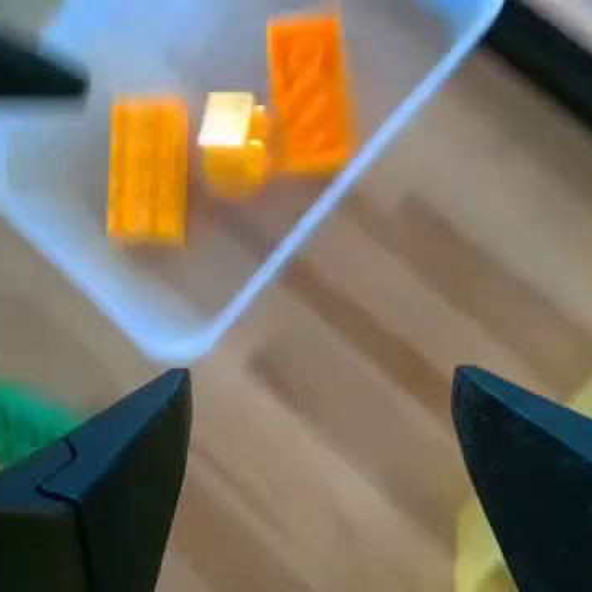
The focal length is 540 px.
**Question:** If the green block seen at (15, 421) were moved slightly rightward in the frame, would it get farther from the yellow-orange block seen at (152, 120) in the image?
**Answer:** No

**Question:** Would the yellow-orange block seen at (152, 120) be on the left or right hand side of a person facing the camera head-on?
**Answer:** Right

**Question:** With image rows numbered from the top starting at zero, is the row number of the yellow-orange block seen at (152, 120) larger than that of the green block seen at (15, 421)?
**Answer:** No

**Question:** A scanner reads this picture one horizontal line at a time, beginning with the bottom line. Which of the yellow-orange block seen at (152, 120) or the green block seen at (15, 421) does it reach first?
**Answer:** The green block

